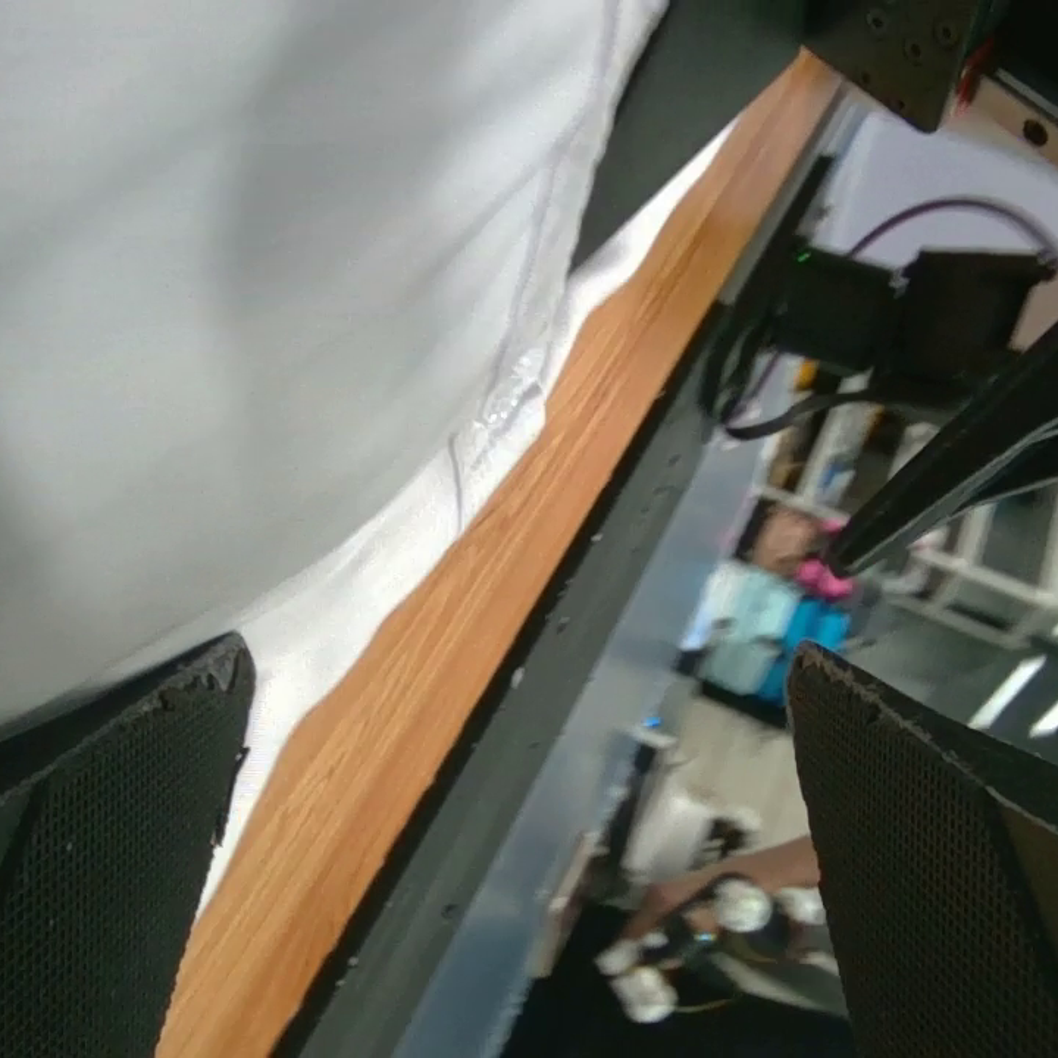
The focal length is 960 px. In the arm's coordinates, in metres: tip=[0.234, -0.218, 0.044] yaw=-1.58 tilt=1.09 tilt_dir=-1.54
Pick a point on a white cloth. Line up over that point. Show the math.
White cloth: pixel (313, 626)
Spot straight below the gripper: (294, 564)
Offset right in the picture ≈ 0.006 m
Offset up in the picture ≈ -0.028 m
Picture right, in the arm's axes = (cos(yaw), sin(yaw)) = (cos(-1.58), sin(-1.58)) = (-0.009, -1.000)
Picture up, in the arm's axes = (-sin(yaw), cos(yaw)) = (1.000, -0.009)
Move = offset right * picture right + offset up * picture up = 0.006 * (-0.009, -1.000) + (-0.028) * (1.000, -0.009) = (-0.028, -0.006) m
Goal = tip + move = (0.234, -0.218) + (-0.028, -0.006) = (0.206, -0.224) m
Length of the move = sqrt((-0.028)^2 + (-0.006)^2) = 0.029 m
Lined up before moving (within 0.02 m)? 0.029 >= 0.02, so no
